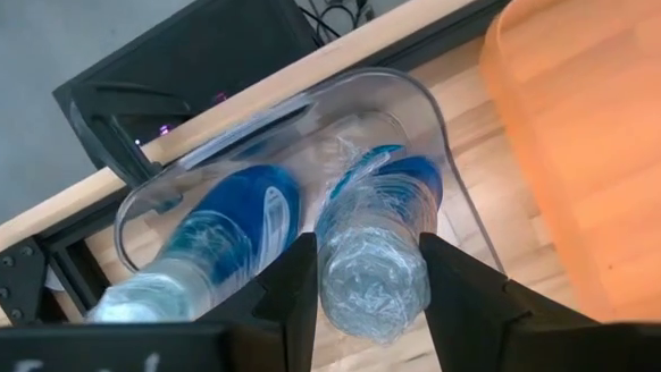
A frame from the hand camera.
farther from camera: point 25,248 than point 77,79? (Y/N) Answer: N
How far is point 586,236 from where the picture was taken, in mm? Tell me briefly. Answer: 256 millimeters or so.
Let me know how far beyond point 625,20 point 377,358 sits along the viewing direction. I need it in mm. Tell me briefly. Answer: by 64 millimeters
Give me the depth of point 510,247. I need it in mm. Tell me briefly. Answer: Looks like 266 millimeters.
Tell me how far into the scene point 117,39 sits, measured from the camera. I need it in mm. Answer in a sentence. Answer: That's 1126 millimeters.
